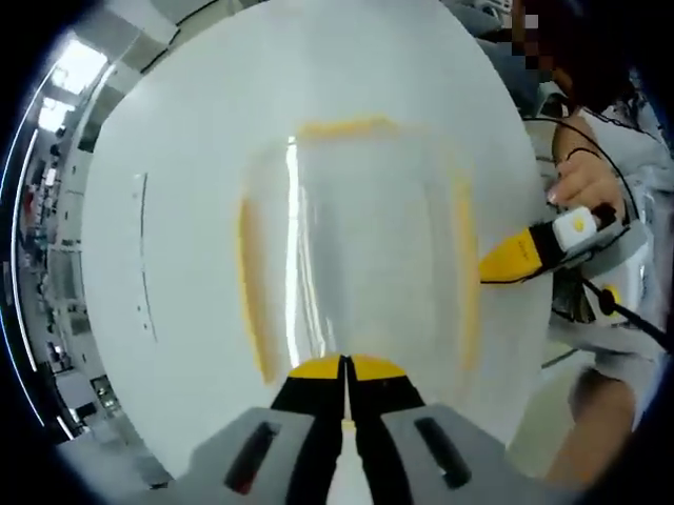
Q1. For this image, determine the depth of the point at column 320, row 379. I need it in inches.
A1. 3.0 inches.

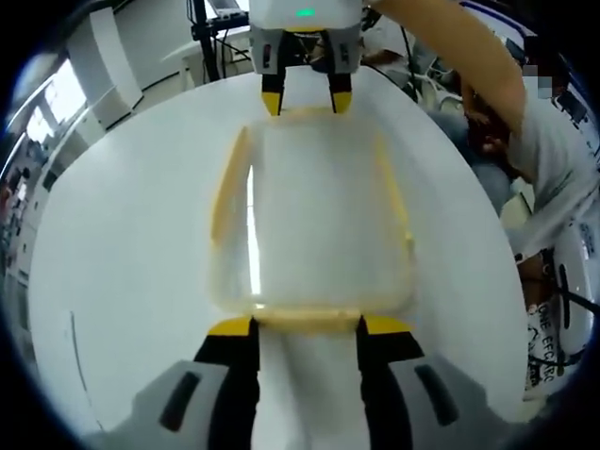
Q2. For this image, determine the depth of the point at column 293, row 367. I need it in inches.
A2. 4.2 inches.

